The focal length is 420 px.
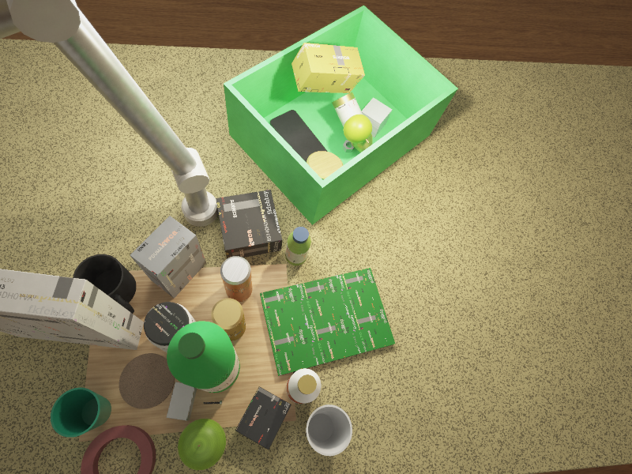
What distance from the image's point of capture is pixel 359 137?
897 millimetres

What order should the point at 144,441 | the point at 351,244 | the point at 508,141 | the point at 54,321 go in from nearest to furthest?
the point at 54,321
the point at 144,441
the point at 351,244
the point at 508,141

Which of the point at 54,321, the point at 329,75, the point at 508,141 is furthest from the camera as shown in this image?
the point at 508,141

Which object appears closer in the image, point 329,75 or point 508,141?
point 329,75

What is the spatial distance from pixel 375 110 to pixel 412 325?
1.666 feet

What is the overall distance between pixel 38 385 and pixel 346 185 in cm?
68.5

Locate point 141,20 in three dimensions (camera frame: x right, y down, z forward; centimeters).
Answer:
(-82.4, -102.2, 197.0)

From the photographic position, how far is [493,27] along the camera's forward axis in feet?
7.377

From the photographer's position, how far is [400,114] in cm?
107.3

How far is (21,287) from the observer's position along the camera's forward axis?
525mm

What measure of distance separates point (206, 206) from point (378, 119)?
17.70 inches

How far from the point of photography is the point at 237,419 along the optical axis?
761mm

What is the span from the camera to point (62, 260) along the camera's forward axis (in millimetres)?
832

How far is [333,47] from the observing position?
860mm

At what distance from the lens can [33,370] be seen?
752 millimetres

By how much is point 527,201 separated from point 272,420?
778 mm

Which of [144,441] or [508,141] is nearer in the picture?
[144,441]

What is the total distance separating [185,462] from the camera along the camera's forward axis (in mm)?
677

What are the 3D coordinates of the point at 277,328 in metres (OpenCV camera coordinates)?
(-0.075, 0.180, 0.820)

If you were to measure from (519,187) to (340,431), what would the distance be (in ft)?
2.371

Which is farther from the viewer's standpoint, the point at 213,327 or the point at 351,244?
the point at 351,244

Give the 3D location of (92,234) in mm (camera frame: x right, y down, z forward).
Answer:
(-461, -6, 860)

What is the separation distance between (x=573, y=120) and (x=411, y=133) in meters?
0.543
